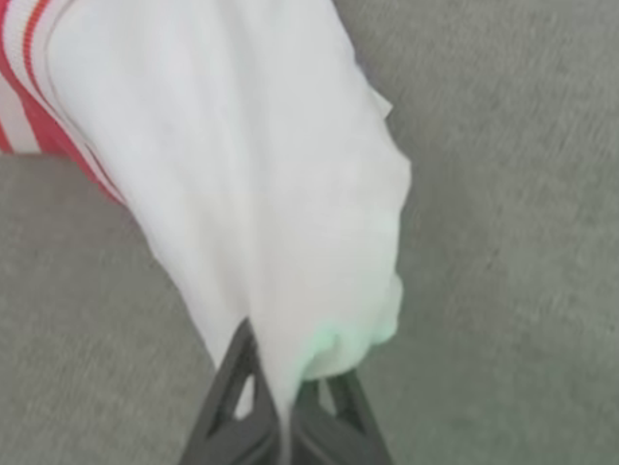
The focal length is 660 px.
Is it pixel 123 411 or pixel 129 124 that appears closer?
pixel 129 124

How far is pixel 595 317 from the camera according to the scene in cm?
18.4

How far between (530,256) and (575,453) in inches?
2.04

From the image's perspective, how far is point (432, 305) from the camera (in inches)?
7.42

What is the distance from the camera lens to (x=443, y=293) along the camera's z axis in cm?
18.9

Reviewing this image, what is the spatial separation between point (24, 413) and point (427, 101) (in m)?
0.152

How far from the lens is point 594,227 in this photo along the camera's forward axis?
0.192 m

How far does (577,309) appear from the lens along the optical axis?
0.606ft

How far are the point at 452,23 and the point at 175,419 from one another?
0.491 feet

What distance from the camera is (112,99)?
13.6cm

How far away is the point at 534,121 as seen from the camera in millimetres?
204

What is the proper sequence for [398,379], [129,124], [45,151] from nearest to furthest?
[129,124], [398,379], [45,151]

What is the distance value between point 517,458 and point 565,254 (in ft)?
0.186

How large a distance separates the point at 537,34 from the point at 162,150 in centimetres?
14.0

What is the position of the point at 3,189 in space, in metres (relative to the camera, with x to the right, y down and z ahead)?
(-0.101, -0.014, 0.214)

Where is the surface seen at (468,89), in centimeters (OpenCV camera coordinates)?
(4.9, -4.4, 21.0)

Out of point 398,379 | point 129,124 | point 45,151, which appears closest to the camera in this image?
point 129,124

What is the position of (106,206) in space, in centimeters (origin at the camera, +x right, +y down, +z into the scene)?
(-6.4, -0.8, 20.8)

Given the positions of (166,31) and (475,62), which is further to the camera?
(475,62)

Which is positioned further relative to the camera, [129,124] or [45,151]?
[45,151]

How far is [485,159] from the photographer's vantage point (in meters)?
0.201

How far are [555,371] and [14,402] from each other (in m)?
0.152

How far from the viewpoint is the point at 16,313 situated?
0.657 ft
